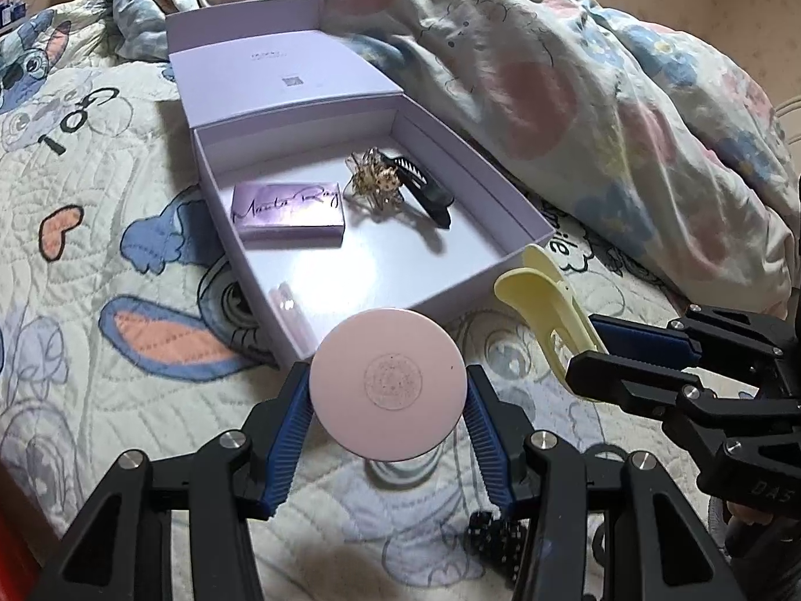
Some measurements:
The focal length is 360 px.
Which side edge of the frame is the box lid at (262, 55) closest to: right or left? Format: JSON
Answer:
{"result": "left"}
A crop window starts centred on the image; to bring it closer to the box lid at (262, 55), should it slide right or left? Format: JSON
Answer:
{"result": "left"}
